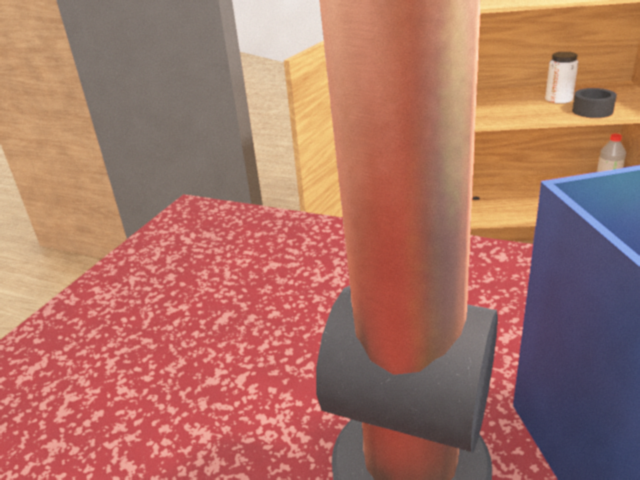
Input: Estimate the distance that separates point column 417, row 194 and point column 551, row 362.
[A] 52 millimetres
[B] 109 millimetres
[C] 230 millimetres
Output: [C]
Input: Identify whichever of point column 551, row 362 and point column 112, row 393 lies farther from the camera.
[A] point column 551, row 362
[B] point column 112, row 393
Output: [B]
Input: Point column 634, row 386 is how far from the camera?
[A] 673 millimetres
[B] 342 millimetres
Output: [B]
